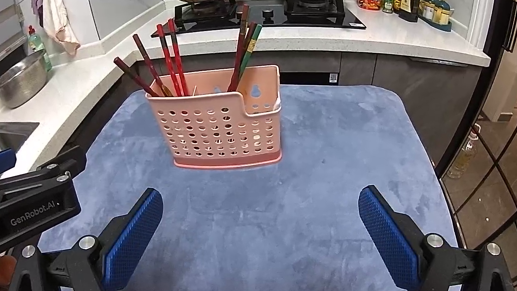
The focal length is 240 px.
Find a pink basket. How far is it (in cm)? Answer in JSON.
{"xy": [212, 129], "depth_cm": 33.9}
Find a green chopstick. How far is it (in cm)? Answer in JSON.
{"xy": [256, 33], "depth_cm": 30.3}
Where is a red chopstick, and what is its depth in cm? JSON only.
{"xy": [171, 22], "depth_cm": 31.3}
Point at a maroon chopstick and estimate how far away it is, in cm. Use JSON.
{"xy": [118, 61], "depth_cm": 24.8}
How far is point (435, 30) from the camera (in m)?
0.781
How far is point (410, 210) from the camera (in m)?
0.300
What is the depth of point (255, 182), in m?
0.368
